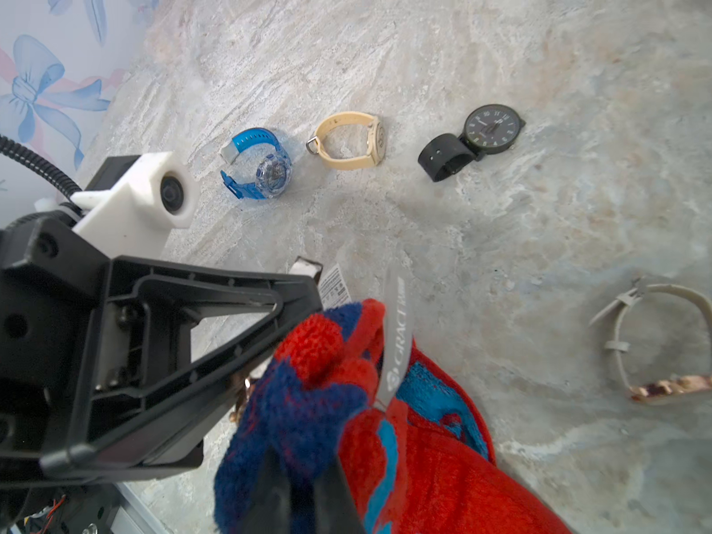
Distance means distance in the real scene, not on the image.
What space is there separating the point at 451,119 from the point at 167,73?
41.8cm

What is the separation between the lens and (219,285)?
0.10 m

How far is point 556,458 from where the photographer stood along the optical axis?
206 millimetres

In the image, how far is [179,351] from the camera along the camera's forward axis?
112 millimetres

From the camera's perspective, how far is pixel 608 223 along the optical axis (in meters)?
0.23

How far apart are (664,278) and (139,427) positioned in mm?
290

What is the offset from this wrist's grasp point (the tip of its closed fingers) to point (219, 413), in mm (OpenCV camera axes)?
(-36, -1, 9)

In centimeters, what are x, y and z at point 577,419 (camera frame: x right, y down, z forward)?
(13.5, 8.8, 20.9)

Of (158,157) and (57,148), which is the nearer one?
(158,157)

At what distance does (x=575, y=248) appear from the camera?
0.766 feet

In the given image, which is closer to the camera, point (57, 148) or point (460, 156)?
point (460, 156)

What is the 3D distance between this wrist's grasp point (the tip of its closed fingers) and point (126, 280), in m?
0.09

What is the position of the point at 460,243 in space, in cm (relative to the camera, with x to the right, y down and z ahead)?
(8.0, -1.8, 25.2)

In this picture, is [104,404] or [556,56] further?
[556,56]

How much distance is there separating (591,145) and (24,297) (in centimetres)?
33.2

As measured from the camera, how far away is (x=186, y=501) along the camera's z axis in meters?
0.25

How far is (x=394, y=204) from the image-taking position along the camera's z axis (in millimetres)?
272

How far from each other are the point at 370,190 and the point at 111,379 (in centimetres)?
23.8

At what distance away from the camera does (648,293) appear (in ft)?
0.72

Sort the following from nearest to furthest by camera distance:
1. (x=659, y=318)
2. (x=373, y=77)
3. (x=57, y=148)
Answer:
(x=659, y=318)
(x=373, y=77)
(x=57, y=148)

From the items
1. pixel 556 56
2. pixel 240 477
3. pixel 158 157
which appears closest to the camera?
pixel 240 477

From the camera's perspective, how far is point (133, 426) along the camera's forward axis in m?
0.08

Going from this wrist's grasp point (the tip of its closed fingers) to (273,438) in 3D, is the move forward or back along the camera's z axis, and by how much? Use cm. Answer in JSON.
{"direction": "back", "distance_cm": 2.7}

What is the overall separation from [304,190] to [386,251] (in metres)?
0.10

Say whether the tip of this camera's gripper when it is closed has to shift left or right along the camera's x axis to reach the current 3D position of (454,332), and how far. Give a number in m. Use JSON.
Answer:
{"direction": "right", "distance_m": 0.085}

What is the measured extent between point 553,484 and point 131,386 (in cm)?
23.9

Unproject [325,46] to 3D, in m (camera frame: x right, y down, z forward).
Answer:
(-0.036, -0.236, 0.341)
